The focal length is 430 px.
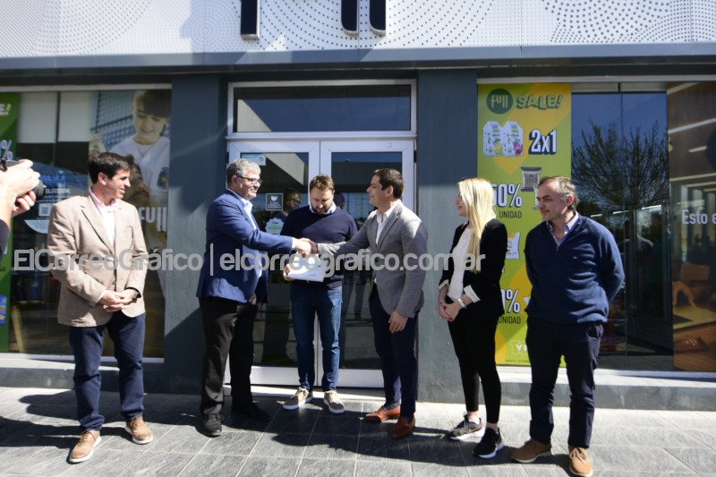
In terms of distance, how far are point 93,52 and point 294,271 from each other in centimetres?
324

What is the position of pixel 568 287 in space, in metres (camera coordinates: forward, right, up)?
(3.03, 1.48, -0.34)

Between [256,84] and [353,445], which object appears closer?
[353,445]

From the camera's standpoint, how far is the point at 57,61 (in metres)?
4.59

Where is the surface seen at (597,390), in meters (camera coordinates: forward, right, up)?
(4.20, 2.32, -1.48)

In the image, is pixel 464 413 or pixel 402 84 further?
pixel 402 84

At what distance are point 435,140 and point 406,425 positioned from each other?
8.75 feet

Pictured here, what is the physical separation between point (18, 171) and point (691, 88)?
5.85 metres

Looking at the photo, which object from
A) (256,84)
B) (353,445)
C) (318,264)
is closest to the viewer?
(353,445)

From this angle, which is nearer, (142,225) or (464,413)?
(464,413)

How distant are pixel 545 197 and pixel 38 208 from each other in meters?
5.47

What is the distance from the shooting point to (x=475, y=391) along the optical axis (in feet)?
11.3

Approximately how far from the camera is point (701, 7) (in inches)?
166

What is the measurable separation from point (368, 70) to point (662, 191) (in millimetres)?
3354

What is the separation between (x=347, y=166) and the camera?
15.4 feet

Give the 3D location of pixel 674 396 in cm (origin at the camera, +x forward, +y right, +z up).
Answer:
(416, 304, -151)

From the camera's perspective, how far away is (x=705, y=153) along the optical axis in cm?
454

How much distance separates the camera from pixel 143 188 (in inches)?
194

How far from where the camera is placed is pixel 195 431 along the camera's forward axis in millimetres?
3598

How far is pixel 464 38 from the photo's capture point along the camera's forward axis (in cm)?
430

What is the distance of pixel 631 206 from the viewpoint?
4.56 meters

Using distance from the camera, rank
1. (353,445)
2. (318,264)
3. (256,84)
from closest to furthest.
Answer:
(353,445) → (318,264) → (256,84)

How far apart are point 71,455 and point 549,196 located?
390cm
